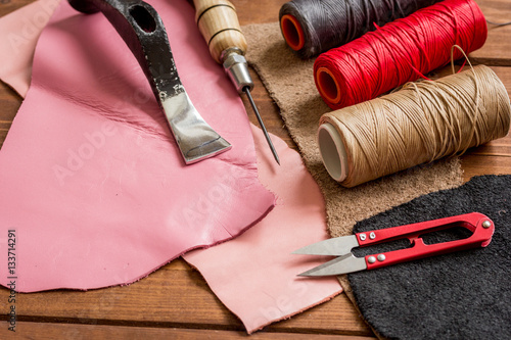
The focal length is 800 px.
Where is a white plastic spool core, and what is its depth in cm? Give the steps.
Location: (332, 151)
Opposite edges: (324, 124), (341, 181)
Size in the image = sqrt((341 - 324)**2 + (181 - 124)**2) = 59 px
Physical size ~ 3.3 cm
Distance = focal length * physical size / size in the image = 800 * 3.3 / 59 = 44.7 cm
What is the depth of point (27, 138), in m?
0.458
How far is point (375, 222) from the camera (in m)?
0.426
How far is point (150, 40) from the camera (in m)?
0.455
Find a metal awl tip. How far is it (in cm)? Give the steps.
Location: (262, 125)
Opposite edges: (245, 87), (279, 164)
Size in the image = sqrt((279 - 245)**2 + (164 - 87)**2) = 84 px
Physical size ~ 4.9 cm
Distance = focal length * physical size / size in the image = 800 * 4.9 / 84 = 46.7 cm
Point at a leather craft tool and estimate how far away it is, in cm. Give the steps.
Location: (391, 235)
Opposite edges: (295, 253), (494, 227)
Size in the image = sqrt((494 - 295)**2 + (253 - 227)**2) = 201 px
Physical size ~ 10.3 cm
Distance = focal length * physical size / size in the image = 800 * 10.3 / 201 = 41.0 cm
